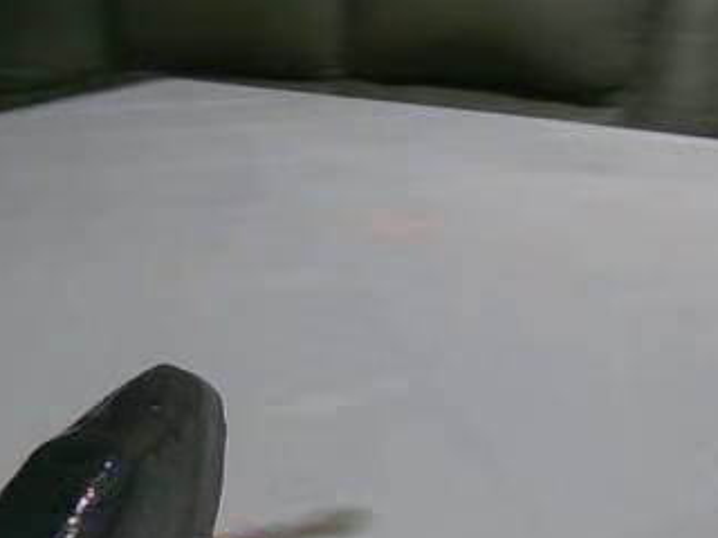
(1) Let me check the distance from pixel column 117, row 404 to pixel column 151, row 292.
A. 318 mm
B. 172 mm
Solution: A.
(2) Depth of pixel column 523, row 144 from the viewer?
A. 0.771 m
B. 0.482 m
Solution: A.
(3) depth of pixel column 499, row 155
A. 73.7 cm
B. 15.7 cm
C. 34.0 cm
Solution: A.
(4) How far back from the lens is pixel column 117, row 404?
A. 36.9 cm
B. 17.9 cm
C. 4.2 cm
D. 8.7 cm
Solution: D.
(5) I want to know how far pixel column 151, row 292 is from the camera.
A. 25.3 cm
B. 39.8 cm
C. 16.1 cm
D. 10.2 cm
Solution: B.
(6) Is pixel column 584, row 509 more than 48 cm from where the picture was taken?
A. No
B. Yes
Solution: A.
